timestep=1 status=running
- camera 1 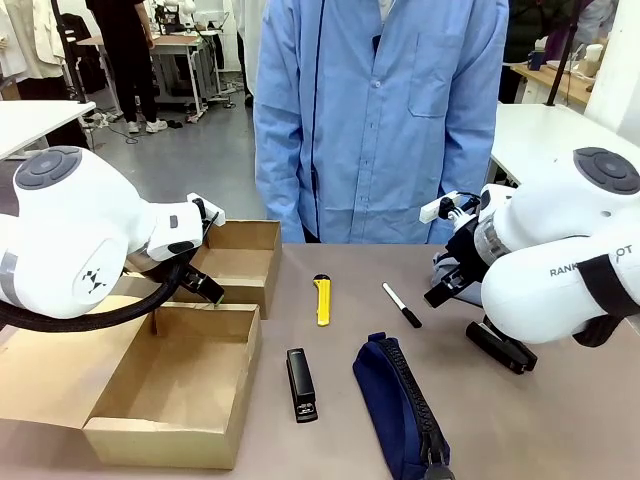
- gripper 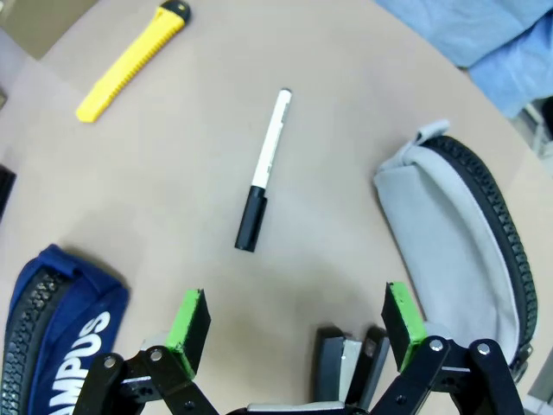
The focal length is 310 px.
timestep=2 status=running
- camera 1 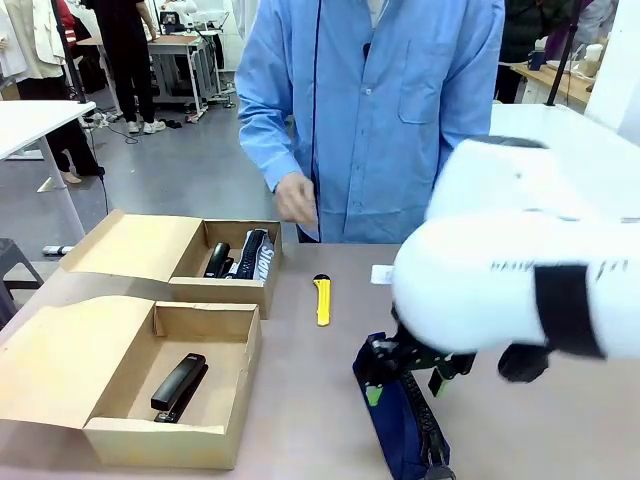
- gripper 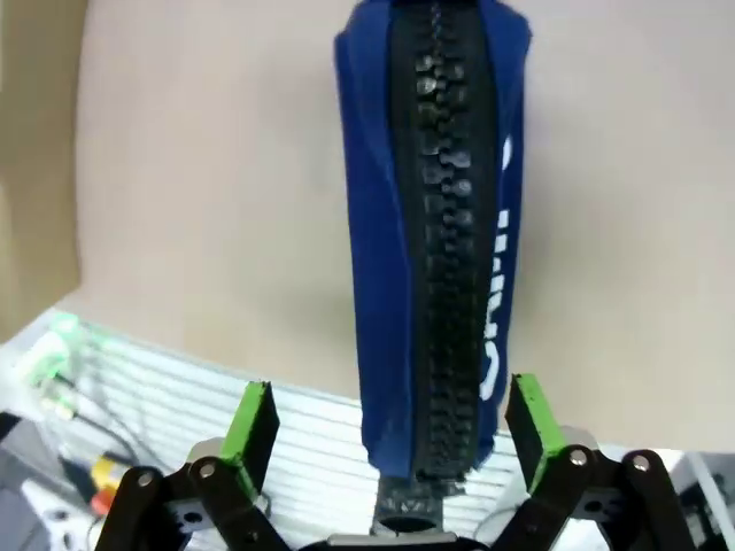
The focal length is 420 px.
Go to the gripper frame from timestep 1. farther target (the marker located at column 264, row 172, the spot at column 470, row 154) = the marker located at column 264, row 172
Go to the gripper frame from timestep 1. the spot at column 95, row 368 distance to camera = 8.1 cm
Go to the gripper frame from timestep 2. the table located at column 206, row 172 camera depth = 20.7 cm
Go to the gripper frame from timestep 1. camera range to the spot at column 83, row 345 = 19.5 cm
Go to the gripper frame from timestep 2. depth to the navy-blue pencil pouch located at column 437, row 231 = 11.0 cm
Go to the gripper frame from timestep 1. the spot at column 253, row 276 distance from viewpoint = 24.3 cm
